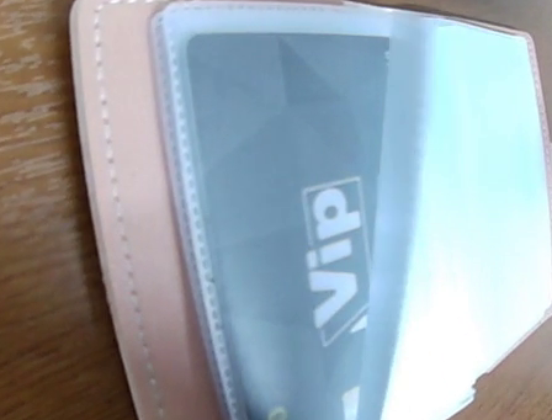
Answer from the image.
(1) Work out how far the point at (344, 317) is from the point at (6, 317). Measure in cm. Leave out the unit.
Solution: 6.7
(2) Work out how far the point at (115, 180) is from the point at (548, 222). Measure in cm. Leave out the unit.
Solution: 15.4
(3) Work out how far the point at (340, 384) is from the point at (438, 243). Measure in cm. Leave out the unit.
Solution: 4.5
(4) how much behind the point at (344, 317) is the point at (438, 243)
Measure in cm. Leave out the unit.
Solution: 2.0
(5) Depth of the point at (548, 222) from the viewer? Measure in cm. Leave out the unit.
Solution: 16.9
